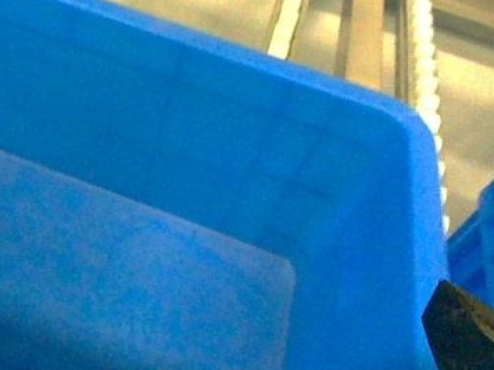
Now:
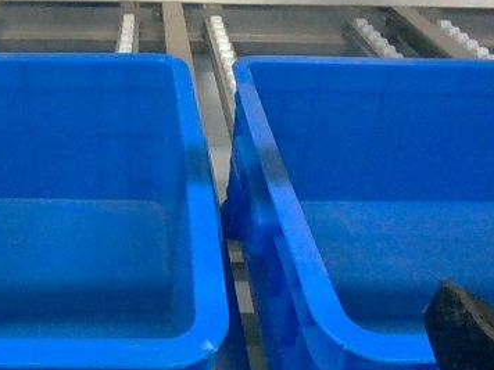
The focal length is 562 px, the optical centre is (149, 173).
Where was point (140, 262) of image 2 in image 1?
[248, 358]
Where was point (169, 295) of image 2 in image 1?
out of view
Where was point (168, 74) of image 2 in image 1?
[398, 137]
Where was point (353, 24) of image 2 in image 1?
out of view
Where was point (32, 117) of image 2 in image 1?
[169, 115]
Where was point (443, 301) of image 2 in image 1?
on the gripper
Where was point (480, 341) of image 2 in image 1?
on the gripper
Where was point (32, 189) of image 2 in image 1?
[136, 190]
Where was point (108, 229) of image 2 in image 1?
[218, 286]
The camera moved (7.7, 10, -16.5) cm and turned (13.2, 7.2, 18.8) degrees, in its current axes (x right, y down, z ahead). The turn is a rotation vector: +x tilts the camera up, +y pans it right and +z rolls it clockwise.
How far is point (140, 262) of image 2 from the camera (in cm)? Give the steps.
Match in image 1: (248, 358)
Lens distortion: small
With the camera's turn undone = (248, 358) rotated by (-13.2, -7.2, -18.8) degrees = (264, 472)
Shift in y = 472 - 262 = 210 px
Pixels from centre = 472 - 173 = 299 px
Depth = (focal length · move down - pixels from centre · move ahead) / shift = (562 · 10 - 299 · (-16.5)) / 210 = (5620 - (-4933.5)) / 210 = 10553.5 / 210 = 50.3 cm
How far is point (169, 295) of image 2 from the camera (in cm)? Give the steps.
Match in image 1: out of view, so can't triangulate
Depth by eye ≈ 46.7 cm
